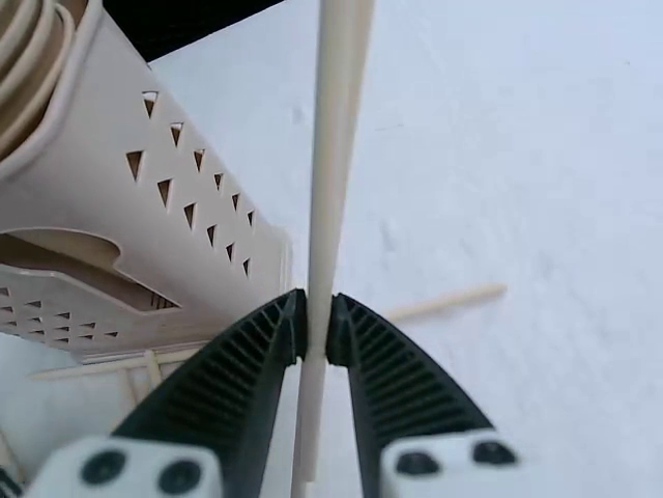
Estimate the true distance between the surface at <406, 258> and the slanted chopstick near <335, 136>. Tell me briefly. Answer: 15.9 centimeters
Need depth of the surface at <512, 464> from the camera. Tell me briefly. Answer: 7.4 centimeters or so.
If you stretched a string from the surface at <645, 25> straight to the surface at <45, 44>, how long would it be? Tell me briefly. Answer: Somewhere around 32.5 centimeters.
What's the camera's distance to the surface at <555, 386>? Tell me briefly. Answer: Close to 20.7 centimeters.
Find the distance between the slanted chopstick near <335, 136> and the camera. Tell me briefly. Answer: Looks like 10.8 centimeters.
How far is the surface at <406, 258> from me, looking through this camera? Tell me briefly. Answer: It's roughly 25.9 centimeters from the lens.
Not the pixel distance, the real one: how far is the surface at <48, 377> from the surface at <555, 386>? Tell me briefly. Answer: Roughly 29.0 centimeters.
